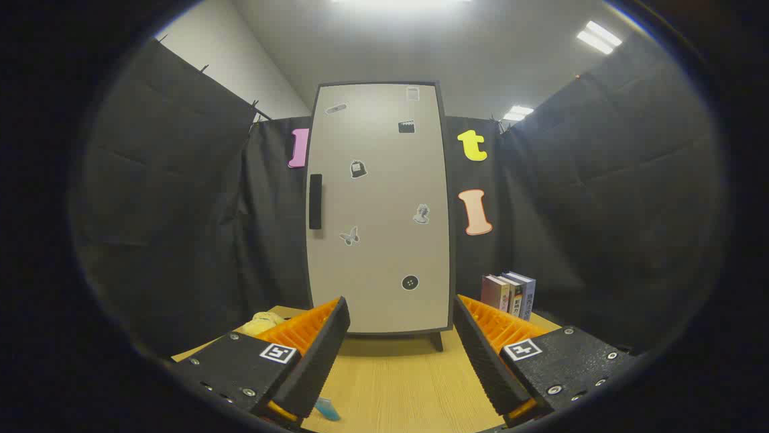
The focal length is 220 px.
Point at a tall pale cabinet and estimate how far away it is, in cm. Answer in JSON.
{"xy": [380, 207], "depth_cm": 51.3}
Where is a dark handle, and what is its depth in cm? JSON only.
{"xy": [315, 202], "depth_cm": 49.5}
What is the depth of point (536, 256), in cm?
98.6
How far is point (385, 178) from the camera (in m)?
0.52
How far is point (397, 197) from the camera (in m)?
0.52
